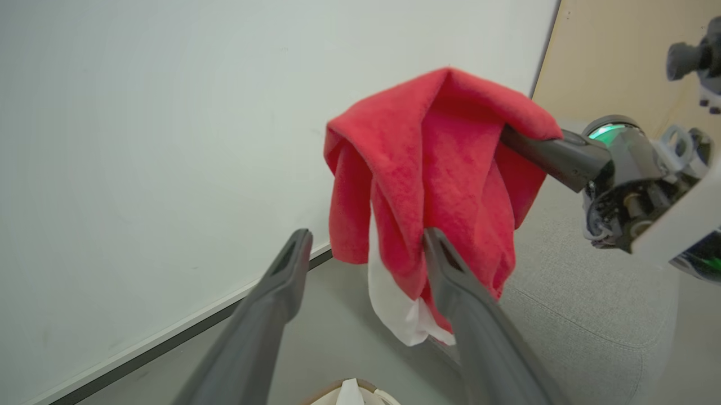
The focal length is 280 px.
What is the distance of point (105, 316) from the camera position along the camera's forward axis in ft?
1.765

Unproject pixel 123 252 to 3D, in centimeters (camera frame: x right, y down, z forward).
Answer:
(-46.3, 7.3, 51.5)

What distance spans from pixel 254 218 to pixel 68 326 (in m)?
0.411

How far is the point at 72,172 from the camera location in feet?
1.363

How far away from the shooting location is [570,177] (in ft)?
0.561

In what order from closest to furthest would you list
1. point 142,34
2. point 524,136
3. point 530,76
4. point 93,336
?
point 524,136 < point 142,34 < point 93,336 < point 530,76

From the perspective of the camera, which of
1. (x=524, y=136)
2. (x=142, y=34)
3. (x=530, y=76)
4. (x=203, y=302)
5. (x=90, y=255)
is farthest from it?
(x=530, y=76)

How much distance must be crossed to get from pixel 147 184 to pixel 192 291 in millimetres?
290

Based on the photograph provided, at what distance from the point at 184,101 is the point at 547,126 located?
0.558 m

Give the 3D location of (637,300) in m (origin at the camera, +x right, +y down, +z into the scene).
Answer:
(0.414, 0.128, 0.391)

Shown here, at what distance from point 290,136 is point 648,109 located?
4.481ft

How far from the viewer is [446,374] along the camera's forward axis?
0.636 meters

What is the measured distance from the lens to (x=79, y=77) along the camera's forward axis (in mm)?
376

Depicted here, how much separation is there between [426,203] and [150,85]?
53.4 centimetres

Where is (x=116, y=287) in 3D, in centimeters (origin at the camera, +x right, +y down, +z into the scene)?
(-49.3, 14.5, 53.1)

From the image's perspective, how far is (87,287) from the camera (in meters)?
0.495

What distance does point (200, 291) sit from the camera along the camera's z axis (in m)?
0.670

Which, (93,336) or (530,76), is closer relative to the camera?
(93,336)

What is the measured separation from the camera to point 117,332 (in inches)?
22.34

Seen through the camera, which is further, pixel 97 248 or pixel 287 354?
pixel 287 354

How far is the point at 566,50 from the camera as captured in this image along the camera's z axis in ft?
3.880

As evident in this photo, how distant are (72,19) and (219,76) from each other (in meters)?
0.206

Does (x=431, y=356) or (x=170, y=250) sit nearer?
(x=170, y=250)
